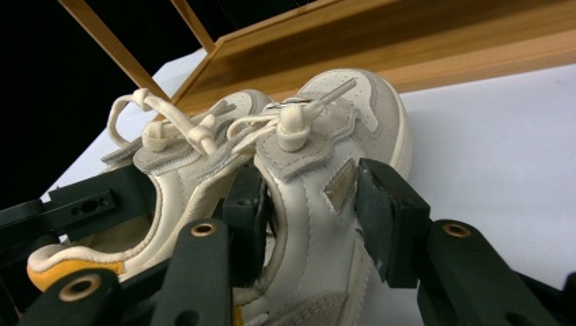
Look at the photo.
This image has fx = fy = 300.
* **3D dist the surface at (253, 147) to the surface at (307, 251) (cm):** 4
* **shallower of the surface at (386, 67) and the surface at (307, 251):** surface at (307, 251)
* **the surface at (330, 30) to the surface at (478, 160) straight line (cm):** 24
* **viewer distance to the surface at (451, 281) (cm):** 5
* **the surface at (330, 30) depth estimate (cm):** 33
